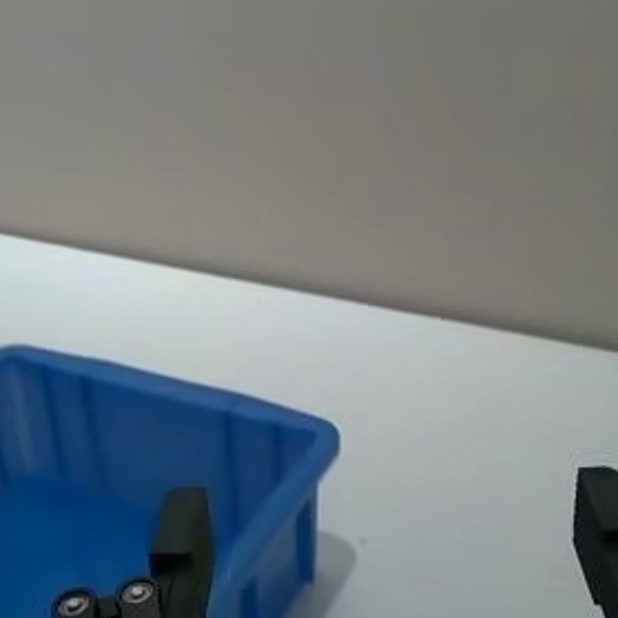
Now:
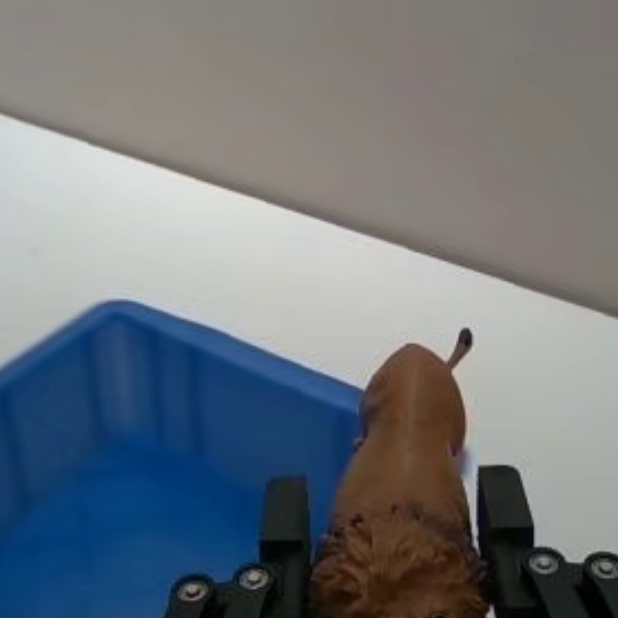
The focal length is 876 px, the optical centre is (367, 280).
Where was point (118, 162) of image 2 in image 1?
[13, 245]
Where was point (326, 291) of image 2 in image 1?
[218, 336]
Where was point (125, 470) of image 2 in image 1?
[31, 507]
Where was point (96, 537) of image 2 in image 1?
[6, 567]
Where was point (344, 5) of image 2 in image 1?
[209, 75]
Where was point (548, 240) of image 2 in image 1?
[418, 267]
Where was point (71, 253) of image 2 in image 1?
out of view
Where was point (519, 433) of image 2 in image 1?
[403, 435]
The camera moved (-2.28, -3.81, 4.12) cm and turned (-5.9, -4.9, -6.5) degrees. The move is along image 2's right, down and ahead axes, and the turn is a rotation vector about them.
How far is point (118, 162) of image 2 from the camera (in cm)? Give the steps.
Same point in image 1: (13, 245)
Lens distortion: small
With the camera's turn undone = (13, 245) rotated by (5.9, 4.9, 6.5) degrees = (105, 121)
Shift in y = 121 − 162 = -41 px
Pixels from centre = 121 − 280 = -159 px
Depth = (focal length × move down − pixels from centre × move ahead) / shift = (876 × (-3.81) − (-159) × 4.12) / (-41) = (-3337.56 − (-655.08)) / (-41) = -2682.48 / (-41) = 65.4 cm
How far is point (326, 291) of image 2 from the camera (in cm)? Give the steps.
Same point in image 1: (218, 336)
Lens distortion: small
With the camera's turn undone = (218, 336) rotated by (5.9, 4.9, 6.5) degrees = (294, 233)
Shift in y = 233 − 291 = -58 px
Pixels from centre = 233 − 280 = -47 px
Depth = (focal length × move down − pixels from centre × move ahead) / shift = (876 × (-3.81) − (-47) × 4.12) / (-58) = (-3337.56 − (-193.64)) / (-58) = -3143.92 / (-58) = 54.2 cm
